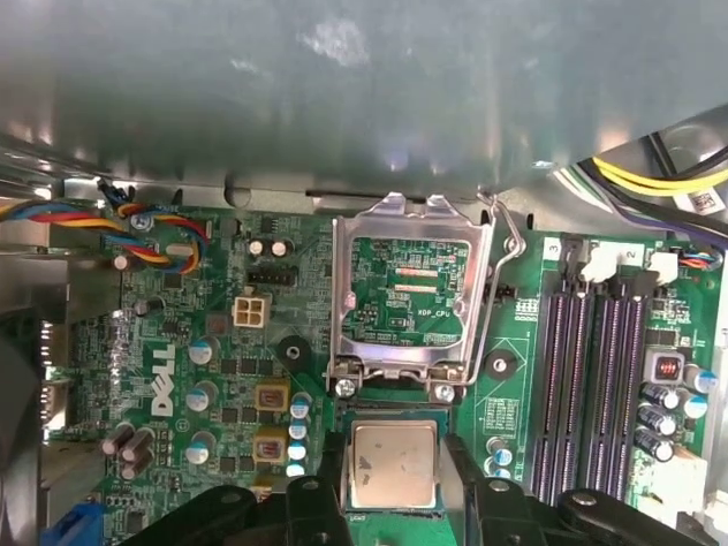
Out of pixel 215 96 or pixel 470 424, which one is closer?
pixel 215 96

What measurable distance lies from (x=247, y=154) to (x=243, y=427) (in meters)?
0.103

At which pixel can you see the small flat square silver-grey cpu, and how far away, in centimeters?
[392, 462], 15.7 centimeters

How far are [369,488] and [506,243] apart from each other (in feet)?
0.323

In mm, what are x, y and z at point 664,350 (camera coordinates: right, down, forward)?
(107, 28, 160)

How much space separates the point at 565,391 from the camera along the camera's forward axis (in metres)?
0.160

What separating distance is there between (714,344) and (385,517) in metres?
0.146

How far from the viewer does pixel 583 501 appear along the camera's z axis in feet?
0.343

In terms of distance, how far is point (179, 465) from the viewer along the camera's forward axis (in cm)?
16.4

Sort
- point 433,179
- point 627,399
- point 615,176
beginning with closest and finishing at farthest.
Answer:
point 433,179
point 615,176
point 627,399

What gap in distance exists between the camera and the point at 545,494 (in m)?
0.163

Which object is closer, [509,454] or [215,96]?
[215,96]

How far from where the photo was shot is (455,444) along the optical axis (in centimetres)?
14.6

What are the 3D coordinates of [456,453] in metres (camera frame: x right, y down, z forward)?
(0.029, 0.056, 0.139)

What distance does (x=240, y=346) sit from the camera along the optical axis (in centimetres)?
16.2

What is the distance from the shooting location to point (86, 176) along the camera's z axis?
0.159 m

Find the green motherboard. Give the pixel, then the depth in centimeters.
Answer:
(226, 342), 16.2 centimeters

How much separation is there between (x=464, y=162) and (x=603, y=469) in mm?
132

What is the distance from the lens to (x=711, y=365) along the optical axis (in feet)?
0.548
